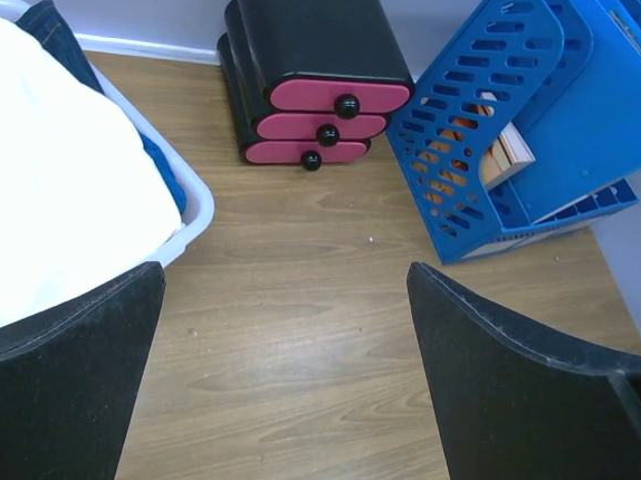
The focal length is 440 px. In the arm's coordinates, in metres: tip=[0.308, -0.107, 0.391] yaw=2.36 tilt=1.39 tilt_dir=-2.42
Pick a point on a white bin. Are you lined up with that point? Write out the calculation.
White bin: at (197, 212)
Where the gripper would land, going straight down: (175, 397)
Gap right in the image ≈ -0.011 m, after correcting for the viewing angle (in raw pixels, the point is right of the landing spot)
Gap up in the image ≈ 0.166 m
Image right, in the arm's axes = (cos(yaw), sin(yaw)) = (cos(2.36), sin(2.36)) = (-0.710, 0.704)
Image up, in the arm's axes = (-sin(yaw), cos(yaw)) = (-0.704, -0.710)
Move = gap right * image right + gap up * image up = -0.011 * (-0.710, 0.704) + 0.166 * (-0.704, -0.710) = (-0.109, -0.126) m
Target = tip + move = (0.308, -0.107) + (-0.109, -0.126) = (0.199, -0.233) m
Distance to move = sqrt((-0.109)^2 + (-0.126)^2) = 0.167 m
Lined up (within 0.02 m)? 0.167 >= 0.02, so no
